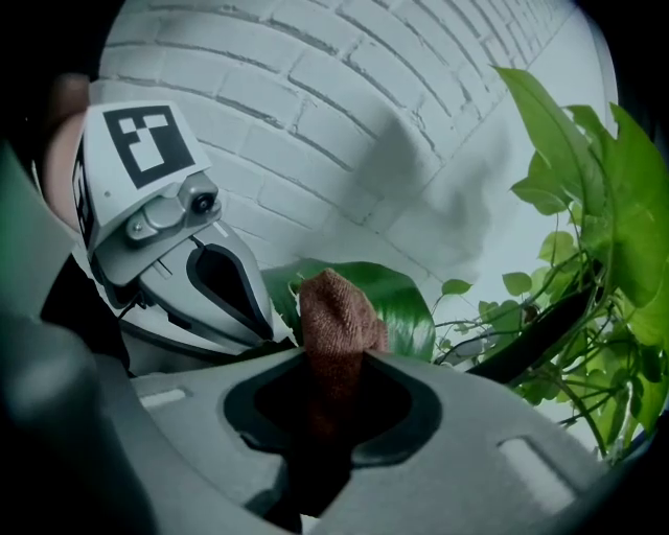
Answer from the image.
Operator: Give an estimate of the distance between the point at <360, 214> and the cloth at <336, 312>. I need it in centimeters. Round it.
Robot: about 24 centimeters
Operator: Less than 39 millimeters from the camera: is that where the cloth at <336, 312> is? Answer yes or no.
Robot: no
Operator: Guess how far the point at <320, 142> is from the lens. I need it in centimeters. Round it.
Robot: about 20 centimeters
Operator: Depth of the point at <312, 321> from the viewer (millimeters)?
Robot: about 94 millimeters
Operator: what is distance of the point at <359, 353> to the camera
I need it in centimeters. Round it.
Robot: about 9 centimeters
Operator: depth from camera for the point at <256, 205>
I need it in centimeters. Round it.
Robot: about 25 centimeters
